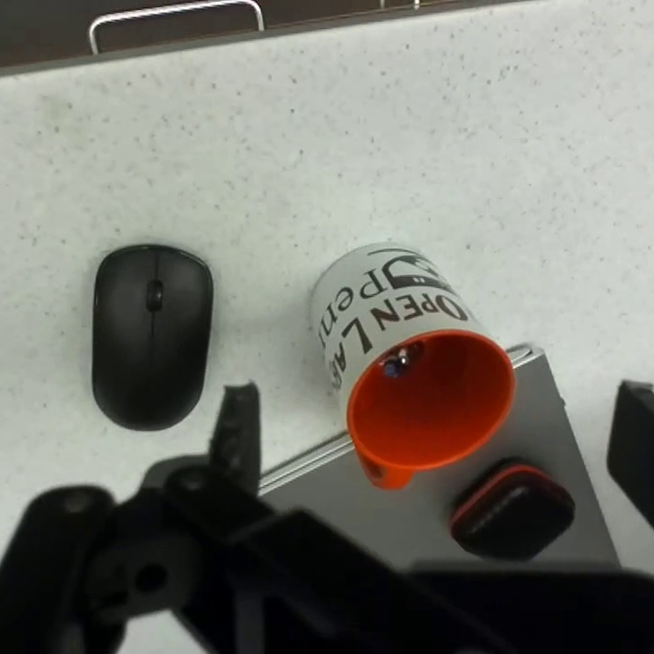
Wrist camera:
> Does the width of the black computer mouse exceed 7.7cm? True or false?
False
